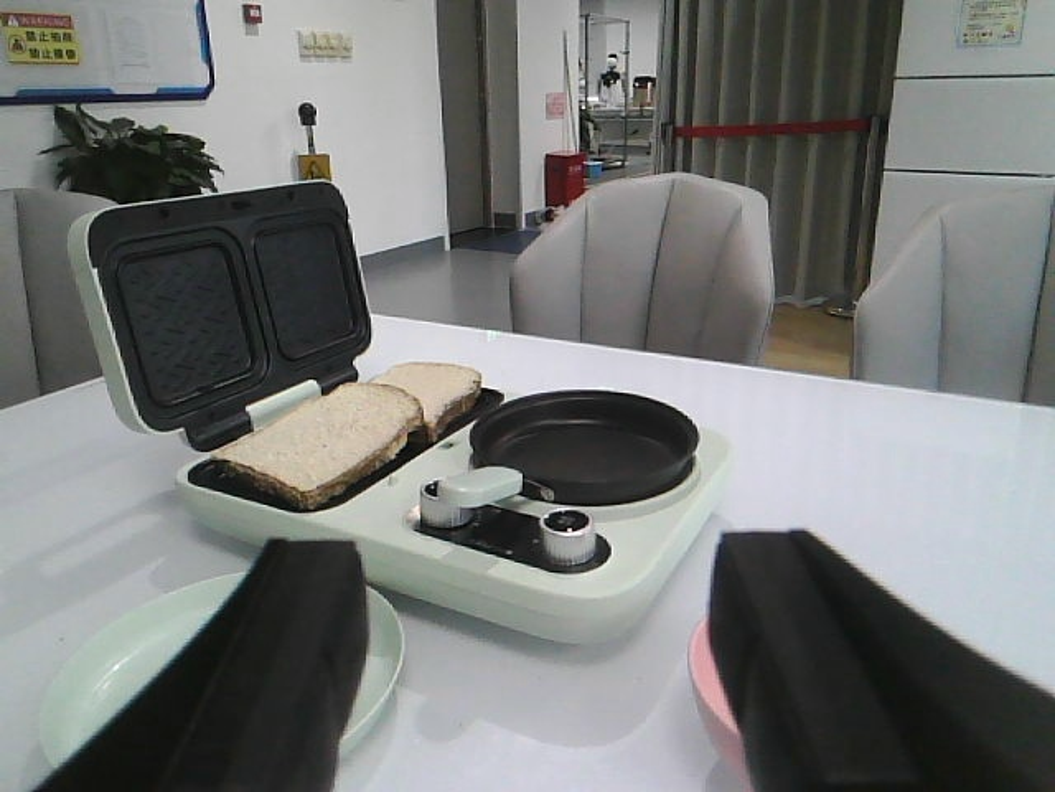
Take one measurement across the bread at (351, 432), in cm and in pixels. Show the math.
Physical size ≈ 13.2 cm
Edge pixels: (256, 484), (414, 399)
Size in the image = √((414 - 256)² + (484 - 399)²) = 179 px
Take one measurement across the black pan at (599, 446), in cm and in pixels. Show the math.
Physical size ≈ 15.6 cm
Edge pixels: (473, 447), (694, 447)
Size in the image = 694 - 473 = 221 px
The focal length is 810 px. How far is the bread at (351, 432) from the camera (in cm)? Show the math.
Distance = focal length × physical size / size in the image = 810 × 13.2 / 179 = 59.7 cm
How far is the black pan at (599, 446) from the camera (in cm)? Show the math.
Distance = focal length × physical size / size in the image = 810 × 15.6 / 221 = 57.2 cm
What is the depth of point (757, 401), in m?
0.84
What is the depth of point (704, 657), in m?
0.39
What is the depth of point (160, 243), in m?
0.59
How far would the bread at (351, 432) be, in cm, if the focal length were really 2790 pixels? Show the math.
Distance = focal length × physical size / size in the image = 2790 × 13.2 / 179 = 205.7 cm
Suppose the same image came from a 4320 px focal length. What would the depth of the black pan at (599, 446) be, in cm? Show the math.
Distance = focal length × physical size / size in the image = 4320 × 15.6 / 221 = 304.9 cm
